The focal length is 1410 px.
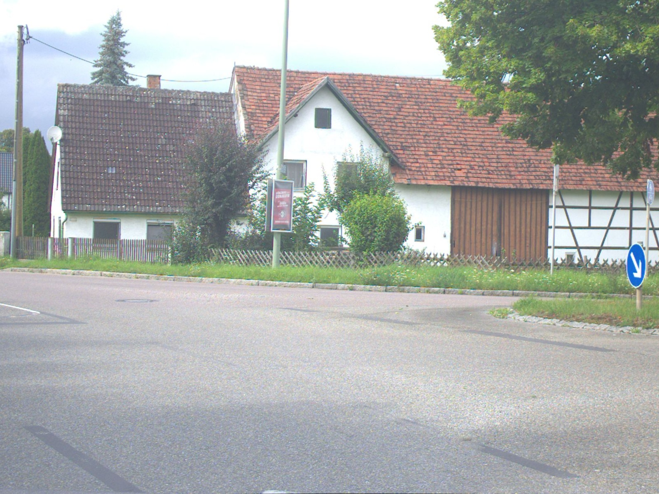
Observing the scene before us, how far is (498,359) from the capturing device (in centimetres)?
1462

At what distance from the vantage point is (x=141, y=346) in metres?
15.9

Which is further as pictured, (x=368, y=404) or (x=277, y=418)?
(x=368, y=404)

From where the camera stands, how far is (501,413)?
1083 centimetres

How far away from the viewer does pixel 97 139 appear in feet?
186

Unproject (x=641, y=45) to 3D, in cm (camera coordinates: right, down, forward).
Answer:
(407, -260, 1831)

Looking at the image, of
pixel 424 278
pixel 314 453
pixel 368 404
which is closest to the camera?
pixel 314 453

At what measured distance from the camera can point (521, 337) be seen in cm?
1737

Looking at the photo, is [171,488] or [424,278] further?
[424,278]

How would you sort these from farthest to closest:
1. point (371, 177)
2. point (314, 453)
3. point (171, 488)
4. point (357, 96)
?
point (357, 96), point (371, 177), point (314, 453), point (171, 488)

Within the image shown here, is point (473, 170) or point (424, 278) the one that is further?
point (473, 170)

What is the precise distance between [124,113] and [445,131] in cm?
1345

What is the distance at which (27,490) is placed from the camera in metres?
7.87

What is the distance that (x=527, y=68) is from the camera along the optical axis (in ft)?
63.0

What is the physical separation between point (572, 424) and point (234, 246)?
31.6 metres

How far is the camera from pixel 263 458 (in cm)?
877

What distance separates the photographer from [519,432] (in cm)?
991

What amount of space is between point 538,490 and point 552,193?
5224cm

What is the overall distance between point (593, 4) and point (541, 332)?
4433 mm

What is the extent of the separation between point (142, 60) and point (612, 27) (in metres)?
60.5

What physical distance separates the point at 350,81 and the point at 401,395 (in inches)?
1959

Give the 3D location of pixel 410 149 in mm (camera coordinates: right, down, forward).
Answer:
(3350, -4007, 58410)

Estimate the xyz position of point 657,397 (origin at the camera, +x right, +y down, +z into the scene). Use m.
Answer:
(2.79, 1.27, 11.98)
